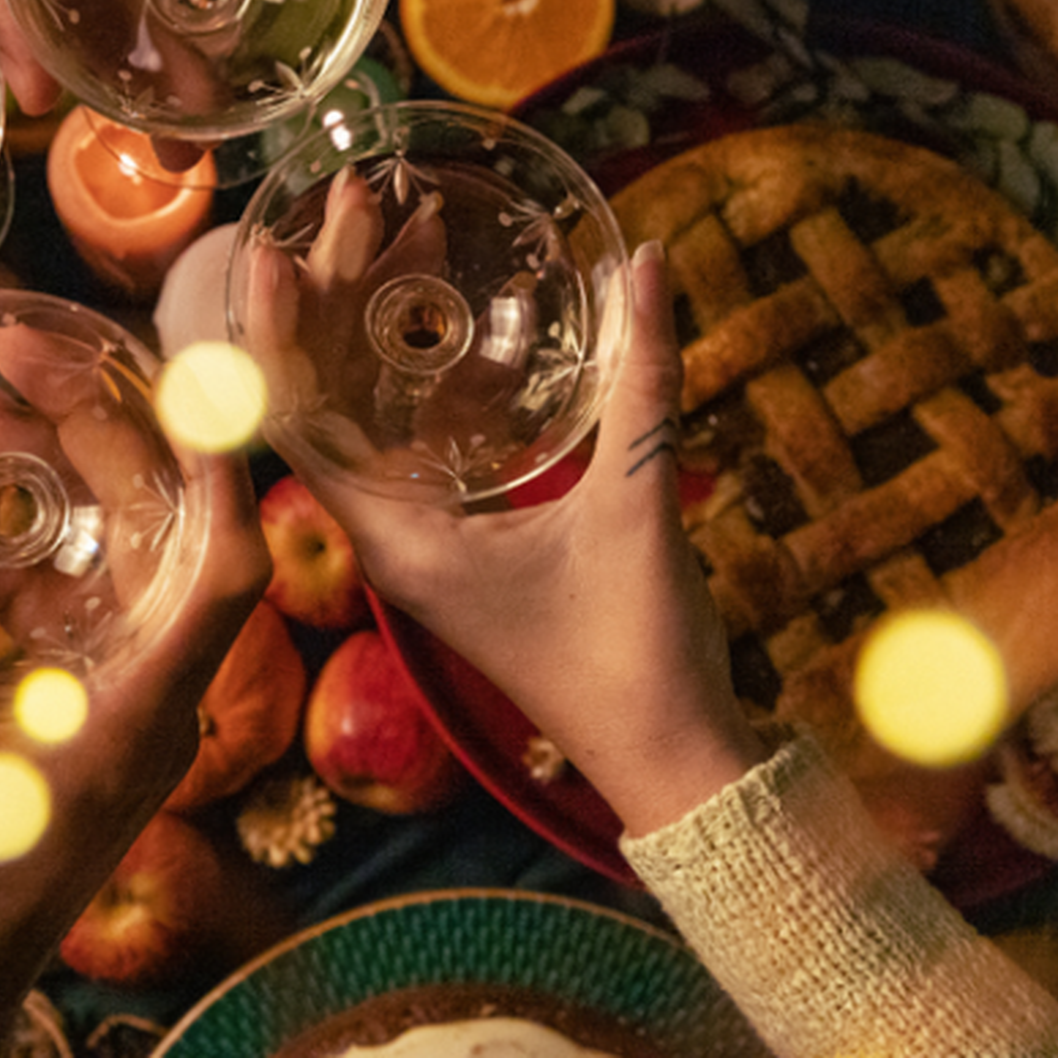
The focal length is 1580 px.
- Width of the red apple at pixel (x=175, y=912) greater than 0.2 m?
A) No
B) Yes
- A) No
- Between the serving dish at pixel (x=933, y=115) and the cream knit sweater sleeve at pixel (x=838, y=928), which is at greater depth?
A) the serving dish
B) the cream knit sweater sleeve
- A) the serving dish
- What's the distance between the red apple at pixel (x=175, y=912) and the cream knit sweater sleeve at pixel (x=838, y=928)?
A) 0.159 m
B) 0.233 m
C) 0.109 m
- B) 0.233 m
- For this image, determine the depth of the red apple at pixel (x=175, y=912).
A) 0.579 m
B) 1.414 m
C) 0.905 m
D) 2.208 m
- A) 0.579 m
